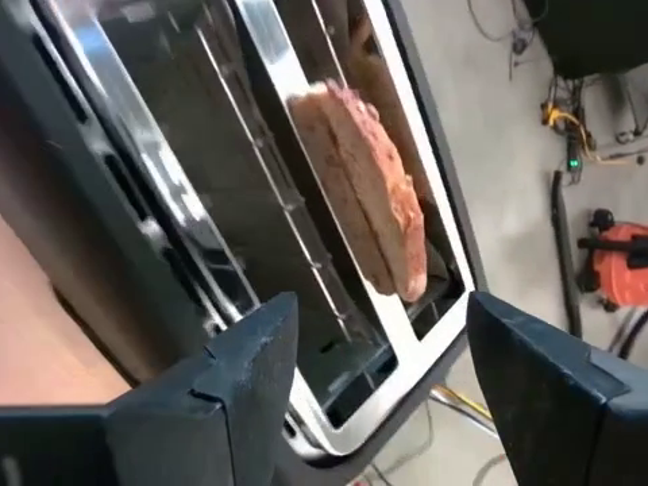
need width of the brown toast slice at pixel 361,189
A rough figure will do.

3cm

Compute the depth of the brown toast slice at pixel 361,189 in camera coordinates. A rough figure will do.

14cm

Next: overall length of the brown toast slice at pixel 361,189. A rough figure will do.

8cm

